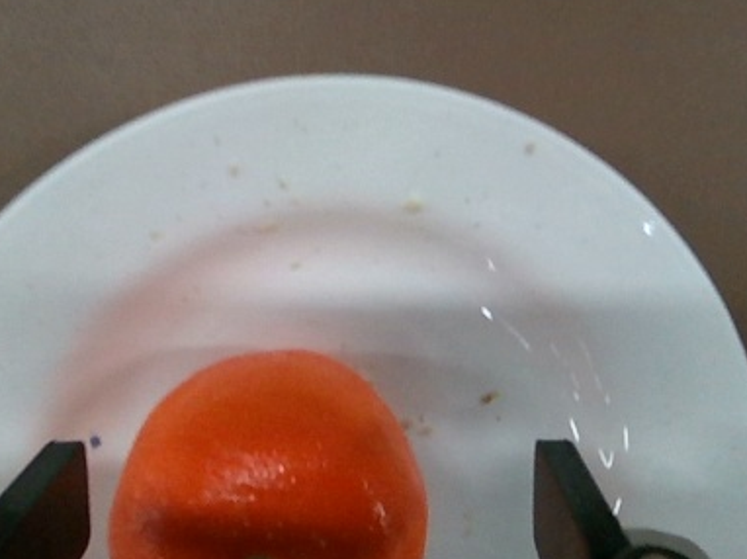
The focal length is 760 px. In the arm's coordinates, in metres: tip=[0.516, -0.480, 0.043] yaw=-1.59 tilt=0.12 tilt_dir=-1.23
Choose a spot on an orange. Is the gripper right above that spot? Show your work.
Orange: pixel (268, 513)
Going straight down, the gripper lands at: (312, 457)
Offset right in the picture ≈ -0.010 m
Offset up in the picture ≈ -0.008 m
Picture right, in the arm's axes = (cos(yaw), sin(yaw)) = (cos(-1.59), sin(-1.59)) = (-0.019, -1.000)
Picture up, in the arm's axes = (-sin(yaw), cos(yaw)) = (1.000, -0.019)
Move = offset right × picture right + offset up × picture up = -0.010 × (-0.019, -1.000) + (-0.008) × (1.000, -0.019) = (-0.008, 0.010) m
New position = tip + move = (0.516, -0.480) + (-0.008, 0.010) = (0.508, -0.470) m
Length of the move = √((-0.008)² + 0.010²) = 0.013 m
Lined up (within 0.02 m)? 0.013 < 0.02, so yes
